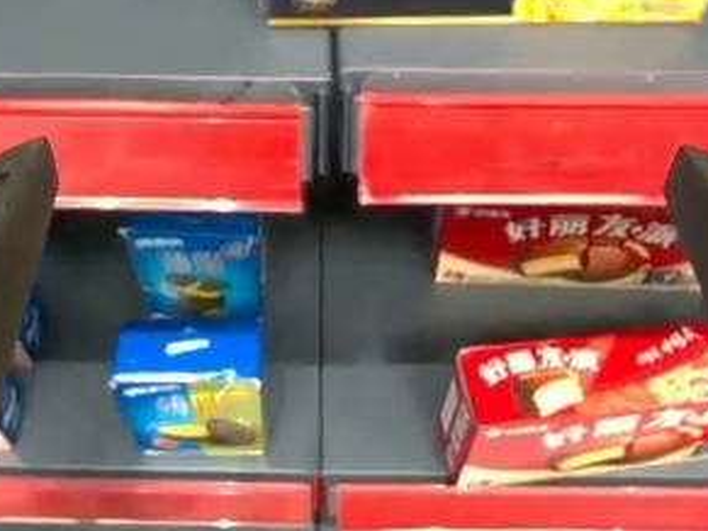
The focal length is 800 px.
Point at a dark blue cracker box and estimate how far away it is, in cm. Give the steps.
Position in the image: (198, 252)
Edge pixels: (135, 266), (261, 266)
Size in pixels = 261 - 135 = 126 px
True size ≈ 9.7 cm
Distance = focal length × true size / size in pixels = 800 × 9.7 / 126 = 61.6 cm
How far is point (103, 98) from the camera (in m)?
0.273
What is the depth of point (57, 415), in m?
0.633
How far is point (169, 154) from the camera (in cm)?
27.6
